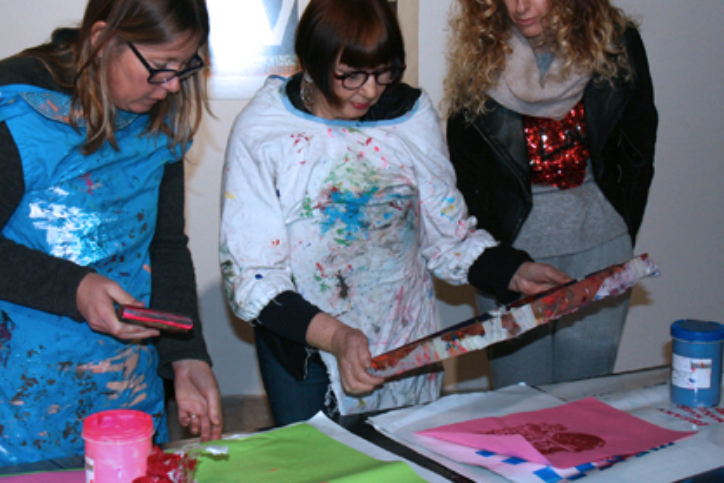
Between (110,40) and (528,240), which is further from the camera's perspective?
(528,240)

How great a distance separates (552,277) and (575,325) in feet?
1.05

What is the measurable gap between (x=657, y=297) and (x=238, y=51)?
6.47 feet

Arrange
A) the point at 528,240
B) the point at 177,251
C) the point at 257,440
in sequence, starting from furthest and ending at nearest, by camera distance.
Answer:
the point at 528,240, the point at 177,251, the point at 257,440

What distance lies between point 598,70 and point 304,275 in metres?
0.82

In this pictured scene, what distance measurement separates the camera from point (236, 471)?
1.38 metres

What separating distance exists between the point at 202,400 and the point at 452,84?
102 centimetres

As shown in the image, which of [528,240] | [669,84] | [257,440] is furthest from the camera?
[669,84]

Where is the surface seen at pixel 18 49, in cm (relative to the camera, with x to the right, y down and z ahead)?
(-130, -73, 353)

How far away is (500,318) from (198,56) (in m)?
0.69

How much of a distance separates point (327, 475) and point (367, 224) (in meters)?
0.58

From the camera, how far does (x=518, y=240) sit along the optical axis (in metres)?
2.15

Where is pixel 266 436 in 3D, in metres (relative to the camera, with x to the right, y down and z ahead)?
(-0.15, 0.31, 1.52)

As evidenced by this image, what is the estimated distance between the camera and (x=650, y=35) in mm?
3776

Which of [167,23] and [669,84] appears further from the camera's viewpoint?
[669,84]

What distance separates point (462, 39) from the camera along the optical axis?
2.20 meters

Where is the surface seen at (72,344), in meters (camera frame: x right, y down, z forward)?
(-0.49, 0.17, 1.59)

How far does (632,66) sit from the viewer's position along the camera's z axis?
2.14 metres

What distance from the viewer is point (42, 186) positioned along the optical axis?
5.07ft

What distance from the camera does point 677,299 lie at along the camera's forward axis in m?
3.96

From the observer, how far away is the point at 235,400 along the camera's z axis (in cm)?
378

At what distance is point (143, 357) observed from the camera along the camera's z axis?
1.69 m

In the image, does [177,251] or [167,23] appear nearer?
[167,23]
